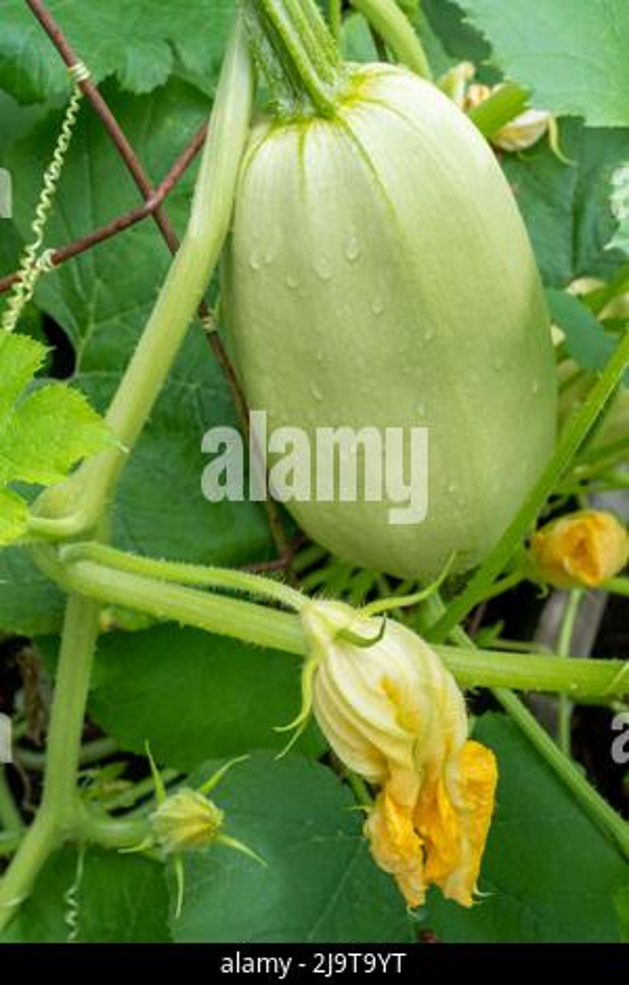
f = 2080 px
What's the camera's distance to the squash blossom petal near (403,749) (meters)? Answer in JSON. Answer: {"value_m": 0.812}
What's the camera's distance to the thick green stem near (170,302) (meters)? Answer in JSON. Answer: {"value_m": 0.883}
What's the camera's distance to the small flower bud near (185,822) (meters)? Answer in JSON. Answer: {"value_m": 0.902}
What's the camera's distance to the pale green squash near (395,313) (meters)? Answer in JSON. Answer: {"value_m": 0.928}
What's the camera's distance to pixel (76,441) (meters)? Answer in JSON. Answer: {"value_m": 0.819}
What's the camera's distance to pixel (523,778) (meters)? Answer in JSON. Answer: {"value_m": 1.039}
